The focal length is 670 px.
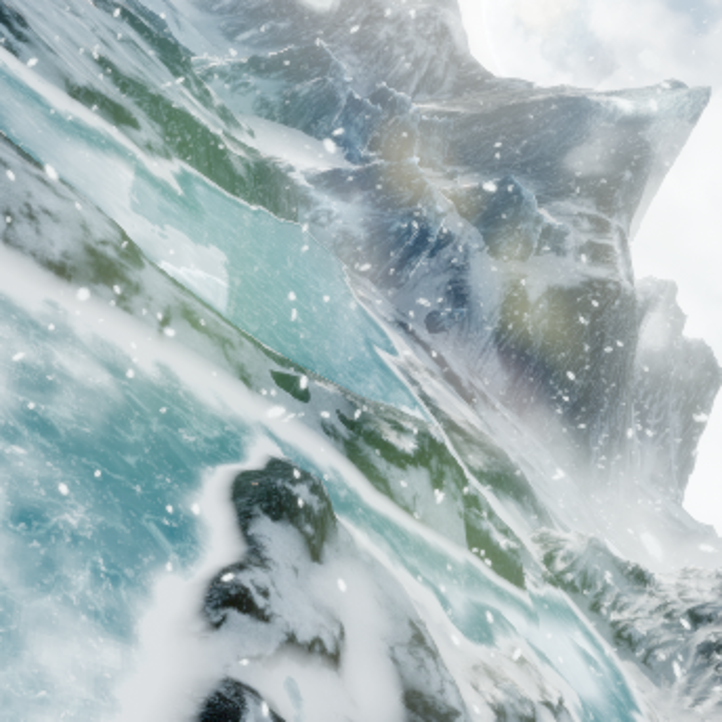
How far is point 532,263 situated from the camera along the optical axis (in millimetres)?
40524

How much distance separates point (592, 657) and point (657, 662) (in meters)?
2.35

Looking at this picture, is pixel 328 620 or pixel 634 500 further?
pixel 634 500

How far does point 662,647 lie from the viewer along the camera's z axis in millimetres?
15554

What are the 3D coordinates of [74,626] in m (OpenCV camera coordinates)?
(-1.85, 1.71, 5.09)

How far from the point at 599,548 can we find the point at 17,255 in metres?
15.0

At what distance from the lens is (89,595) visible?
17.7ft

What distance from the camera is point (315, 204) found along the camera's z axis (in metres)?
30.2

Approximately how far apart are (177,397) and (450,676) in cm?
434

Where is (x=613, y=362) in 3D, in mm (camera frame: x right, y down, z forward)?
(15456, -62, 39312)

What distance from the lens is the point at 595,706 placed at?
12023 mm

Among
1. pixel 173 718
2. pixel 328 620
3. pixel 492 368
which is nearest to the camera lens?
pixel 173 718

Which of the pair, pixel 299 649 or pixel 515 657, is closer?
pixel 299 649

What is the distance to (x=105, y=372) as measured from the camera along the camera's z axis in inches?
298

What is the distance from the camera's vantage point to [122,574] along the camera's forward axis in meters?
5.79

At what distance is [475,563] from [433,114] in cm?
4821

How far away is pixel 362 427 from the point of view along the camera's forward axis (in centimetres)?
1150

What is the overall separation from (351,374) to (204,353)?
24.9 ft

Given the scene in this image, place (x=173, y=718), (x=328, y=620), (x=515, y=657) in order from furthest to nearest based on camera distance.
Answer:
(x=515, y=657) > (x=328, y=620) > (x=173, y=718)

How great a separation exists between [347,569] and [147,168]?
10842 mm

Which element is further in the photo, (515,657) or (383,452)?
(383,452)

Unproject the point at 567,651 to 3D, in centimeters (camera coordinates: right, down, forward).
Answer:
(409, 549, 1340)
